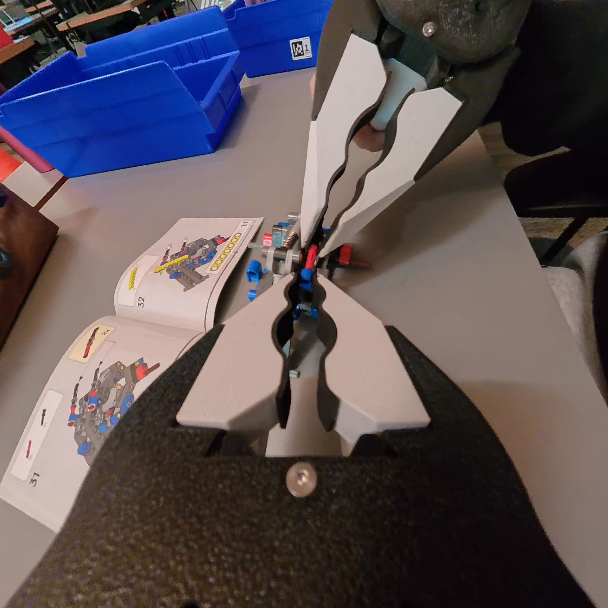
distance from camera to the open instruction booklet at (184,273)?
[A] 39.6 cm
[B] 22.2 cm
[B]
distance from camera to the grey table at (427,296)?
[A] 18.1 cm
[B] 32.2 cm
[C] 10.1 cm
[A]
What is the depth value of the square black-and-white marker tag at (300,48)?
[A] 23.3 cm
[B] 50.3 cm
[B]
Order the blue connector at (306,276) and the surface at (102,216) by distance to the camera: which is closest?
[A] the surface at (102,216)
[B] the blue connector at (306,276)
[B]
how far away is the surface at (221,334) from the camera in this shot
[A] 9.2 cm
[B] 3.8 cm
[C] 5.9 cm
[A]
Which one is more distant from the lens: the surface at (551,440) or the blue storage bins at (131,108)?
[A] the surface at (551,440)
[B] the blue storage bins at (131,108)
[B]
